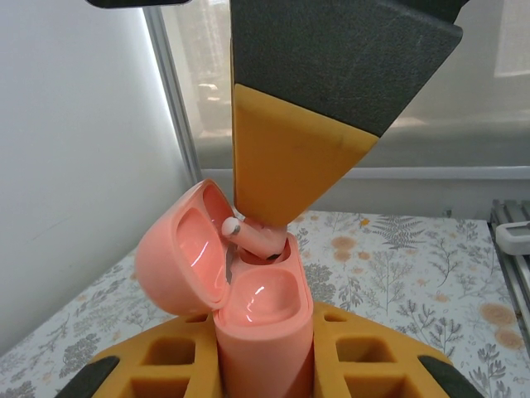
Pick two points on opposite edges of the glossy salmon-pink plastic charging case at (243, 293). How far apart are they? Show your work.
True size ≈ 4.9 cm
Edge pixels: (172, 206), (312, 379)
Apparent size = sqrt((312 - 172)^2 + (379 - 206)^2) = 223 px
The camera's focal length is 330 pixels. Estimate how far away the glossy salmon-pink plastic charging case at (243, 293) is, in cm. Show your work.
Distance = focal length * true size / apparent size = 330 * 4.9 / 223 = 7.3 cm
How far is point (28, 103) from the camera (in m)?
0.564
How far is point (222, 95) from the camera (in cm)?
84.6
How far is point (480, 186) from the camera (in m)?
0.711
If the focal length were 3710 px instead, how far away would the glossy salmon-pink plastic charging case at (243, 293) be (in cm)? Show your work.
Distance = focal length * true size / apparent size = 3710 * 4.9 / 223 = 81.5 cm
